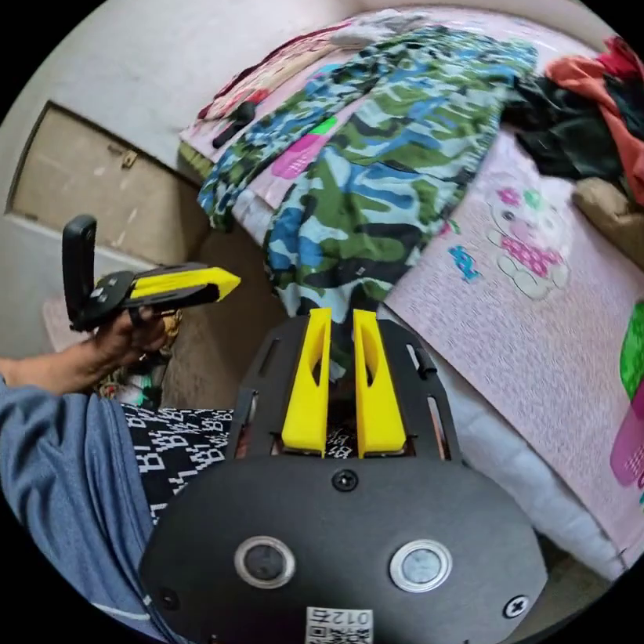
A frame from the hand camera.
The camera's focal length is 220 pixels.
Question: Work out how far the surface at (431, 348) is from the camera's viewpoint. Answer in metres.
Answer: Around 0.276 m

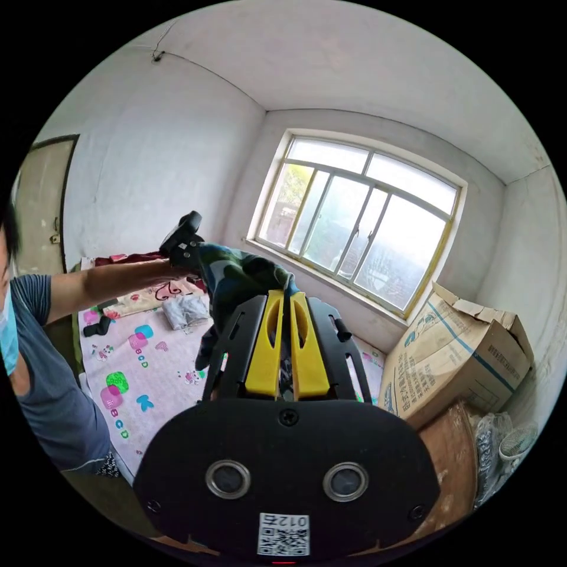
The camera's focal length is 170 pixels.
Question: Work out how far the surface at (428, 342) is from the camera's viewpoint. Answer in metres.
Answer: Around 1.100 m

